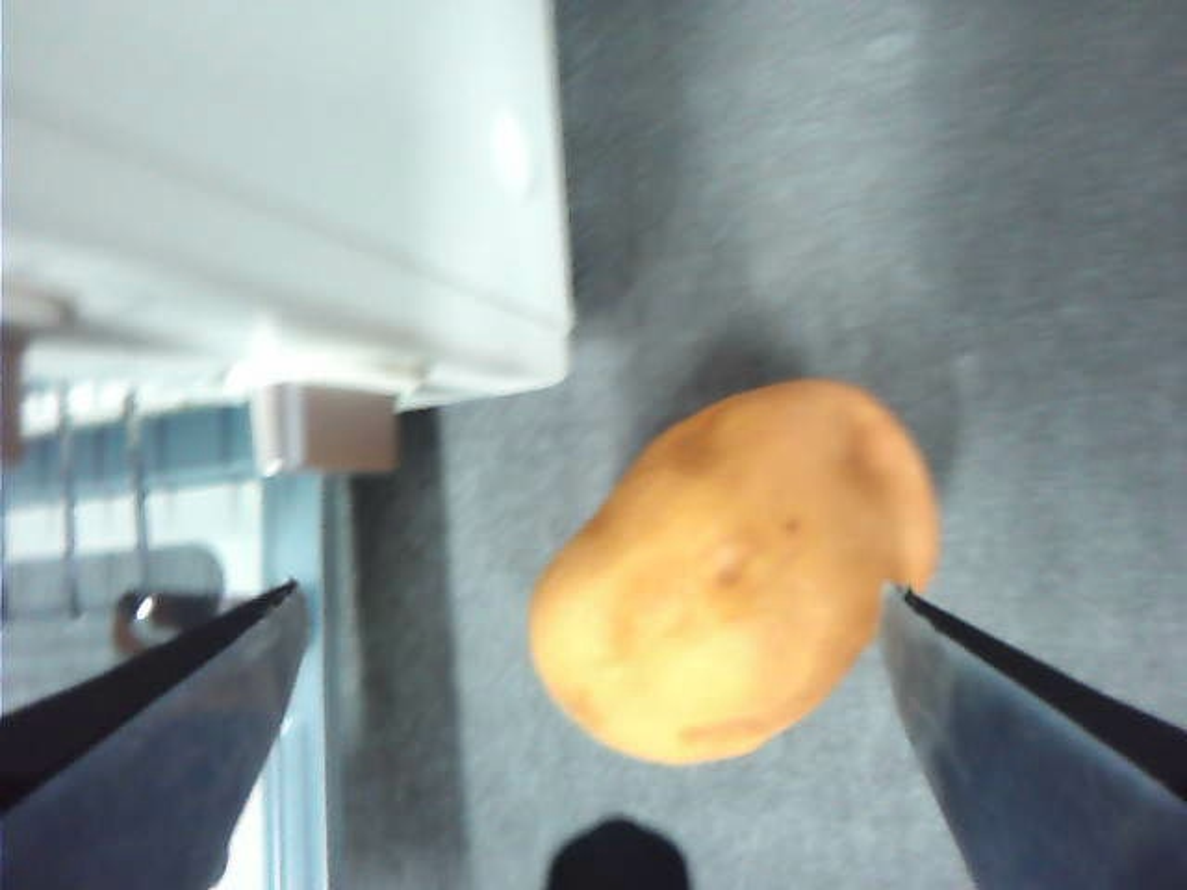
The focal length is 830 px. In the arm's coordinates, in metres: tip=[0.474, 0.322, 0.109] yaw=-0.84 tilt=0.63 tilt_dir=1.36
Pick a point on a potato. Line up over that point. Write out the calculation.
Potato: pixel (733, 566)
Going straight down, the gripper lands at: (666, 594)
Error right in the picture ≈ 0.013 m
Error up in the picture ≈ 0.006 m
Picture right, in the arm's axes = (cos(yaw), sin(yaw)) = (cos(-0.84), sin(-0.84)) = (0.667, -0.745)
Picture up, in the arm's axes = (-sin(yaw), cos(yaw)) = (0.745, 0.667)
Move = error right * picture right + error up * picture up = 0.013 * (0.667, -0.745) + 0.006 * (0.745, 0.667) = (0.013, -0.006) m
Goal = tip + move = (0.474, 0.322) + (0.013, -0.006) = (0.487, 0.316) m
Distance to move = sqrt(0.013^2 + (-0.006)^2) = 0.014 m
Lined up to begin with (within 0.02 m)? 0.014 < 0.02, so yes
